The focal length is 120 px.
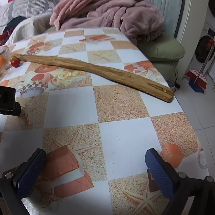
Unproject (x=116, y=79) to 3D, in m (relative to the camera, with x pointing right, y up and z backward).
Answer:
(0.014, 0.041, -0.172)

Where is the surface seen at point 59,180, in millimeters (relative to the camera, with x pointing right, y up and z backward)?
(-44, -68, -88)

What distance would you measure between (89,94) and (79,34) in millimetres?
277

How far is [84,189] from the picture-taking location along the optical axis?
0.09 m

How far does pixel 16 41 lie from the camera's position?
1.681 feet

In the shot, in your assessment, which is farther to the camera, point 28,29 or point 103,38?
point 28,29

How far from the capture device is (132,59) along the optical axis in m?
0.23

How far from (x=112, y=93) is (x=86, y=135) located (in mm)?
72

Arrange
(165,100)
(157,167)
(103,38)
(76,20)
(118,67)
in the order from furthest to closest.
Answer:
(76,20), (103,38), (118,67), (165,100), (157,167)

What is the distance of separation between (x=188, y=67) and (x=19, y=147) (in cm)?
155.6

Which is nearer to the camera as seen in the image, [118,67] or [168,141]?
[168,141]

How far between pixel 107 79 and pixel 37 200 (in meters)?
0.18

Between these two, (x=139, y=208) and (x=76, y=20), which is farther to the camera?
(x=76, y=20)

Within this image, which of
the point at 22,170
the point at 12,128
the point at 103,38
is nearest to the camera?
the point at 22,170

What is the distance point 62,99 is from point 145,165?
0.423ft

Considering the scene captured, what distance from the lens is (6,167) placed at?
82 mm

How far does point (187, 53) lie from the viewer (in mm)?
895

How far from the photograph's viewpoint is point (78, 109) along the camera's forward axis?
141 mm

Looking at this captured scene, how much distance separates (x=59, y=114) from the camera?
0.14 meters

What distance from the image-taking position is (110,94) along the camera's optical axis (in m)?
0.16

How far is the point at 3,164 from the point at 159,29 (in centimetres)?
83.4

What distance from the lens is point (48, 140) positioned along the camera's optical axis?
11.2 centimetres

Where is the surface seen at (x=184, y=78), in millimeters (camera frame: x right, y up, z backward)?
(976, 377, -1227)
